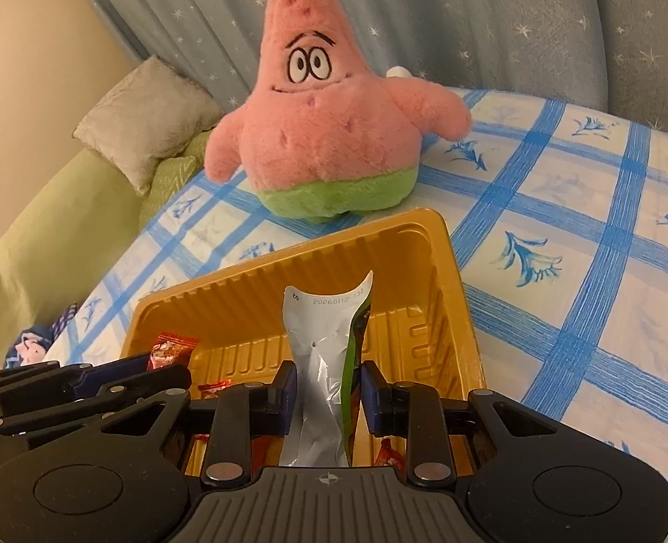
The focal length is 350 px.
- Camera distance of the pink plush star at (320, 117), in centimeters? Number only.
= 25.0
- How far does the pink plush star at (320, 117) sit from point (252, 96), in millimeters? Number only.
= 82
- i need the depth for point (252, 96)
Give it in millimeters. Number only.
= 286
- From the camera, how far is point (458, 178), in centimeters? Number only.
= 33.0
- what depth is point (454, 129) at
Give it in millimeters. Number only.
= 279
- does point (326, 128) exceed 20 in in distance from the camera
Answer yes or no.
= no
